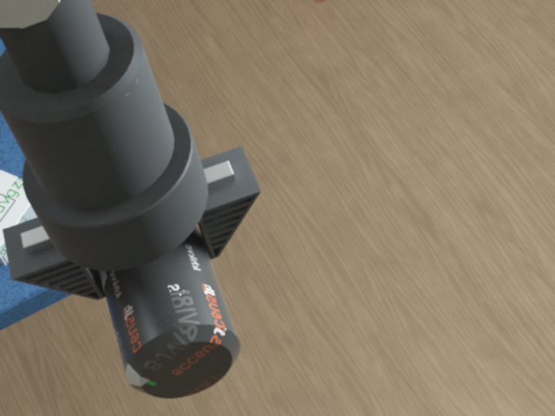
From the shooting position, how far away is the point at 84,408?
1.595m

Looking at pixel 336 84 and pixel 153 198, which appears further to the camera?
pixel 336 84

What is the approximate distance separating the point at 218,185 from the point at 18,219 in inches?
15.73

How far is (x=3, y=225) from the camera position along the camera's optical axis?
0.857 m

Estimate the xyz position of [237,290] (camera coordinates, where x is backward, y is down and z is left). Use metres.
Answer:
(-1.684, 0.140, 0.068)

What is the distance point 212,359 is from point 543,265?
126.1cm

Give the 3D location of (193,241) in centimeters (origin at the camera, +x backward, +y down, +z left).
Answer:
(-53.6, 1.8, 4.5)

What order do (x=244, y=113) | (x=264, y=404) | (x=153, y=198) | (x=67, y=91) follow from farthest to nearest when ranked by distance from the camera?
(x=244, y=113) → (x=264, y=404) → (x=153, y=198) → (x=67, y=91)

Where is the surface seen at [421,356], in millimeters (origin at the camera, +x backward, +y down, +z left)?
(-1603, 240, -233)

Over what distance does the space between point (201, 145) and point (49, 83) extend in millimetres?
1433

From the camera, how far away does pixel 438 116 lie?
1.841 metres

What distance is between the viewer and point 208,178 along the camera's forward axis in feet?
1.666

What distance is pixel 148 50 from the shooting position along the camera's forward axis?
6.453ft

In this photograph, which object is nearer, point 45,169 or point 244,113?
point 45,169

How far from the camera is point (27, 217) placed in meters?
0.870

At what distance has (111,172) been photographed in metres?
0.439

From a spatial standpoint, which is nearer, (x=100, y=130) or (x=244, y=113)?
(x=100, y=130)

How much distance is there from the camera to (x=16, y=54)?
1.325 feet

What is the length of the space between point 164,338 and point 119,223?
0.069m

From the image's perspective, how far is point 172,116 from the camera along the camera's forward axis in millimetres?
488

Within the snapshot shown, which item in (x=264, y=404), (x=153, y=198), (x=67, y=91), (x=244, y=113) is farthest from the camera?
(x=244, y=113)

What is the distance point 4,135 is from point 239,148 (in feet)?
1.572

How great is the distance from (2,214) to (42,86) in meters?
0.473
